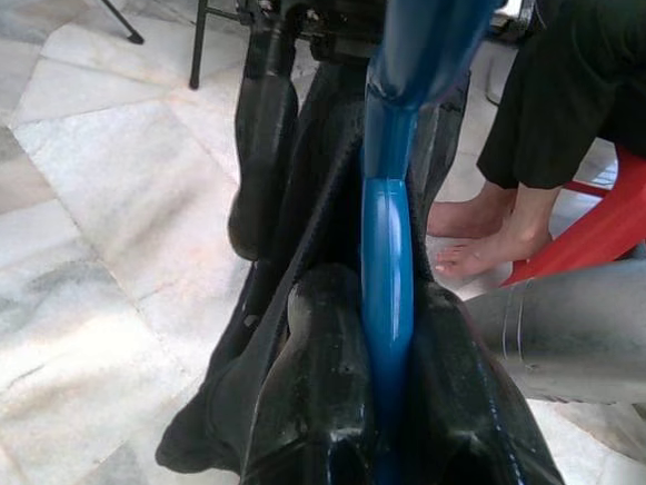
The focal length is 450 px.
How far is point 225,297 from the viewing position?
35.31 inches

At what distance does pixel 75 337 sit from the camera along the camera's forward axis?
2.673 ft

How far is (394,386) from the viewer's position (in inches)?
2.71

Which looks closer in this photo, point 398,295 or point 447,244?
point 398,295

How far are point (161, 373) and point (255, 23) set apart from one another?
767mm

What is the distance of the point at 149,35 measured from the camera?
1.241 m

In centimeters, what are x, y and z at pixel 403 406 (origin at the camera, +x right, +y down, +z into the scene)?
(1.2, 2.5, 6.9)

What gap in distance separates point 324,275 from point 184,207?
95.1 cm

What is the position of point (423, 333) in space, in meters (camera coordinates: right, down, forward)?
(0.016, 0.014, 0.070)

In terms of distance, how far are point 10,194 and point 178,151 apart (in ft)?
1.150

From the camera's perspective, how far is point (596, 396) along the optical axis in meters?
0.292

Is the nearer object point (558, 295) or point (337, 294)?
point (337, 294)

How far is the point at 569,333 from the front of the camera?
11.20 inches

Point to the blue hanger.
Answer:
[386, 256]

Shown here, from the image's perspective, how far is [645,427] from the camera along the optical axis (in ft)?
3.038

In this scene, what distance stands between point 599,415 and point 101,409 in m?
0.977

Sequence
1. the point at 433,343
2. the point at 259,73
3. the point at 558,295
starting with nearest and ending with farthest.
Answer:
the point at 433,343, the point at 259,73, the point at 558,295

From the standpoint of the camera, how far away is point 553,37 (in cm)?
64.5
